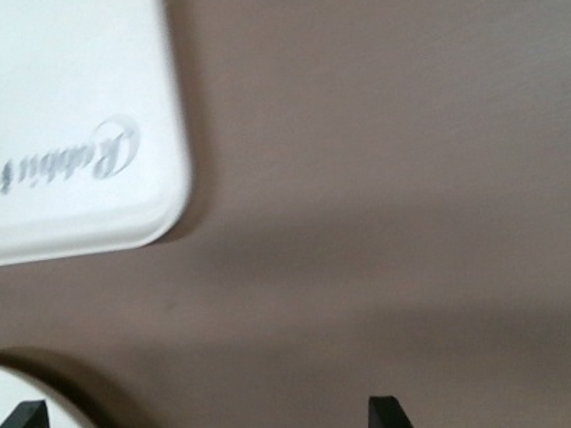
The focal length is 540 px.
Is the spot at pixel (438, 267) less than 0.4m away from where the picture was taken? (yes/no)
yes

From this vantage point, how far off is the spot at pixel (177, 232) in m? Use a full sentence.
The spot at pixel (177, 232) appears at a camera distance of 0.253m.

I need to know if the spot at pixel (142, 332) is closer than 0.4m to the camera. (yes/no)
yes

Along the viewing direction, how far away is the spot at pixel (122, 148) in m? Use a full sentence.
Measured from the camera, the spot at pixel (122, 148) is 0.251m away.

